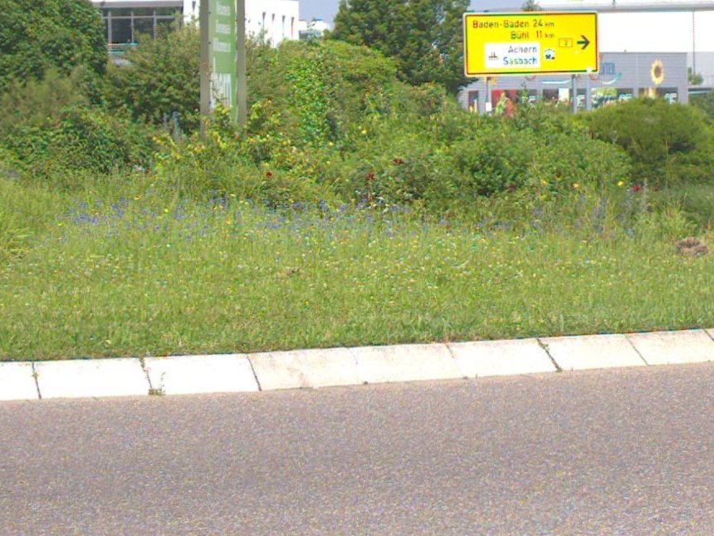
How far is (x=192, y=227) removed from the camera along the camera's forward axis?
1837 centimetres

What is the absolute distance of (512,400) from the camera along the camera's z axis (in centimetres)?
1273

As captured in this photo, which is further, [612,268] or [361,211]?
[361,211]

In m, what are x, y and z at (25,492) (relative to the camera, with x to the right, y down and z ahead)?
(-1.17, 0.79, 10.11)

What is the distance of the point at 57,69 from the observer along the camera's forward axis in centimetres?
6081

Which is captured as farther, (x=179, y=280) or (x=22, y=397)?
(x=179, y=280)

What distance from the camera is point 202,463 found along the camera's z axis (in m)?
10.8

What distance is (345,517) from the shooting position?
9594 millimetres

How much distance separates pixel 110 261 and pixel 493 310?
10.6 feet

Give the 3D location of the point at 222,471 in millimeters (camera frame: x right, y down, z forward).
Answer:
(-499, 749, 10600)

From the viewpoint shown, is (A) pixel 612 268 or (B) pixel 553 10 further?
(B) pixel 553 10

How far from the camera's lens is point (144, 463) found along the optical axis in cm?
1083

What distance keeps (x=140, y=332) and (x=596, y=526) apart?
15.0ft

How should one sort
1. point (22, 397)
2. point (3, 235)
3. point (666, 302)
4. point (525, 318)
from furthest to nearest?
1. point (3, 235)
2. point (666, 302)
3. point (525, 318)
4. point (22, 397)

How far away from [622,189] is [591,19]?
1112 inches

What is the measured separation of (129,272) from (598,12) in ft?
111

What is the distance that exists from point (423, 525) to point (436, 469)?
1.20 meters

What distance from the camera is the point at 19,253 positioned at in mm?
17724

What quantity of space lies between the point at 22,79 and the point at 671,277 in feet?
146

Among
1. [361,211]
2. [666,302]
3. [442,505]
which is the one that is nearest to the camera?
[442,505]

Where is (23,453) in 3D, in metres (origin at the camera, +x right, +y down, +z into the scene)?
(-1.30, 0.72, 11.11)

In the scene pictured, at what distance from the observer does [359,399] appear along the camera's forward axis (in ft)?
41.8

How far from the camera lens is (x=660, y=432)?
38.3 ft
